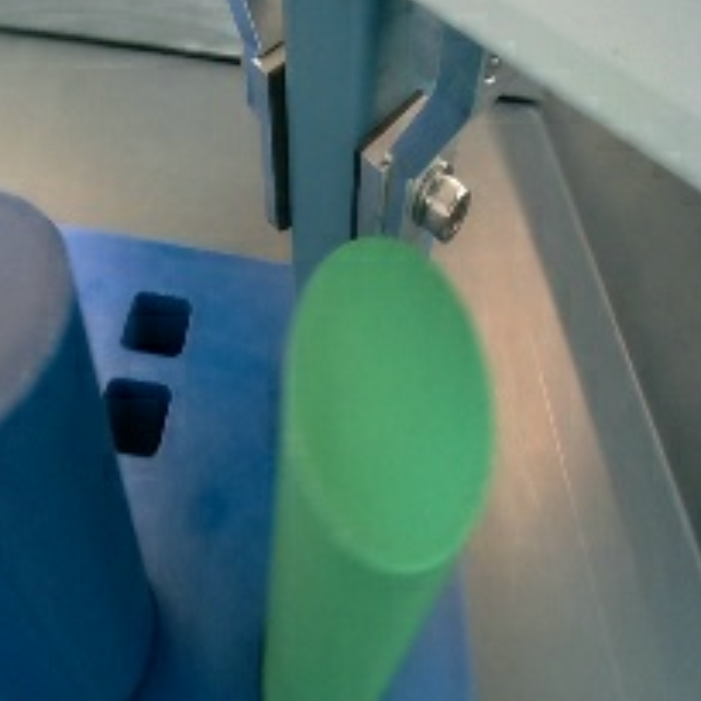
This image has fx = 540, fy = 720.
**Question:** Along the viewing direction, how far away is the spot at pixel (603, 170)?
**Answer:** roughly 348mm

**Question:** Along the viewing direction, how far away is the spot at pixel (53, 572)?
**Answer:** roughly 85mm

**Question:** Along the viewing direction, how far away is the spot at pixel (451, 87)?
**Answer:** roughly 111mm

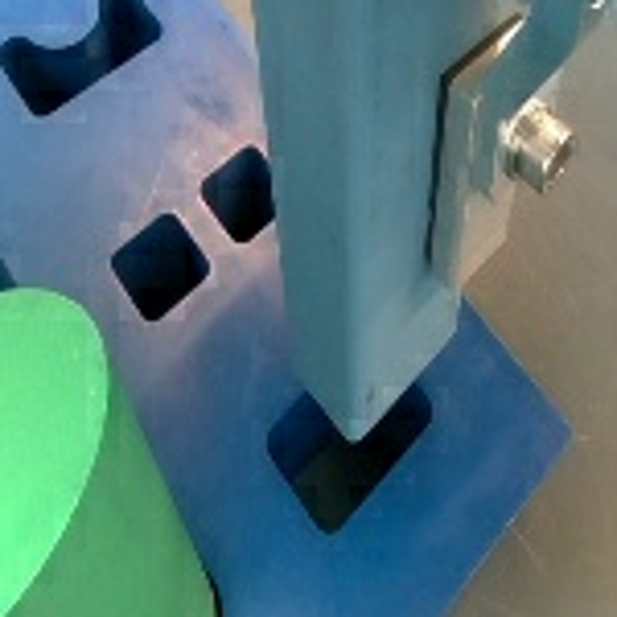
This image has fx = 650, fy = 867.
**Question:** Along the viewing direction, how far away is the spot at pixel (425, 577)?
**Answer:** roughly 167mm

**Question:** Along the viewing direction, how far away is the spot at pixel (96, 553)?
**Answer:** roughly 79mm

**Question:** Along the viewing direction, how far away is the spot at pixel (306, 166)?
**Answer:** roughly 123mm

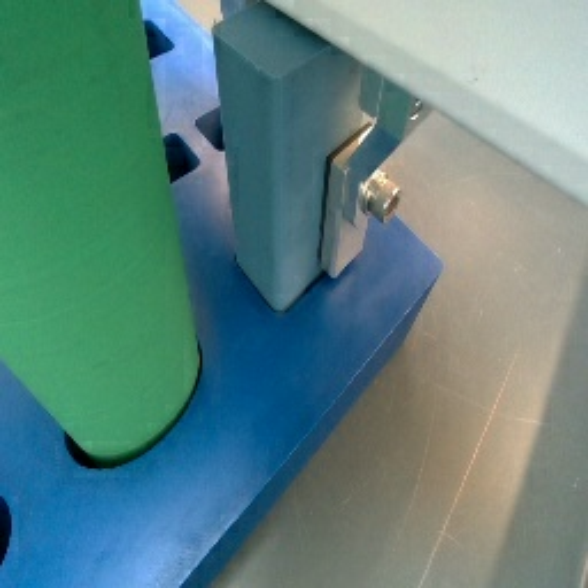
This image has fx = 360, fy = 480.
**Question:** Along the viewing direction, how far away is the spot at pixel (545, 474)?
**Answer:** roughly 173mm

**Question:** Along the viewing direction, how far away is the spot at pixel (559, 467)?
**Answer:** roughly 176mm

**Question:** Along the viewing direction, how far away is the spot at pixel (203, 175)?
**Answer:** roughly 173mm

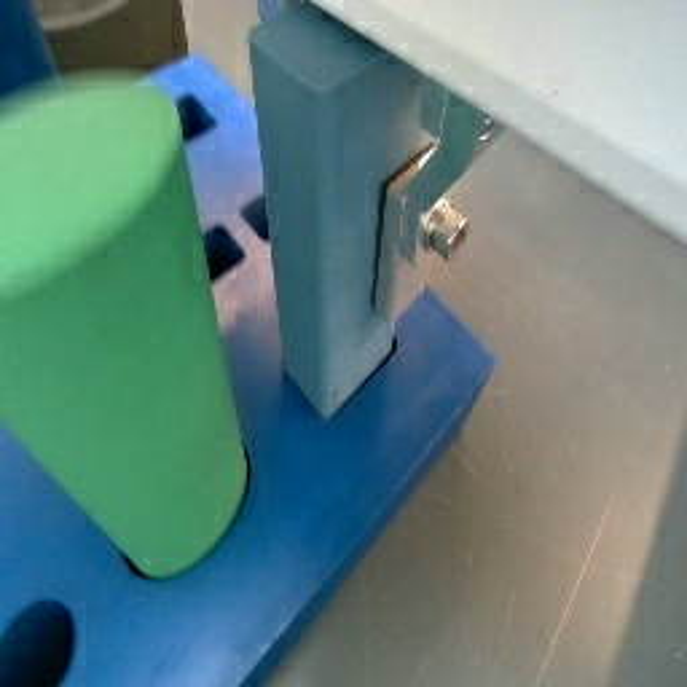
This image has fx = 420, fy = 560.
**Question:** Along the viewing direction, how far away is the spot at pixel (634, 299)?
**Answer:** roughly 268mm

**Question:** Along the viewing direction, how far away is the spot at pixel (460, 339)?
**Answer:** roughly 180mm

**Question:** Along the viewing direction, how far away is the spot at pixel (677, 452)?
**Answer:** roughly 221mm

